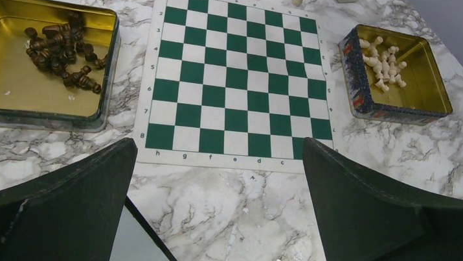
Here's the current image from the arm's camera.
Which way must you shift to be aligned with the board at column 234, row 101: left or right?
A) left B) right
Answer: B
How much left-right adjustment before the fingers are lined up with the gold tin at column 8, row 95?
A) 11.3 inches to the right B) 11.3 inches to the left
Answer: B
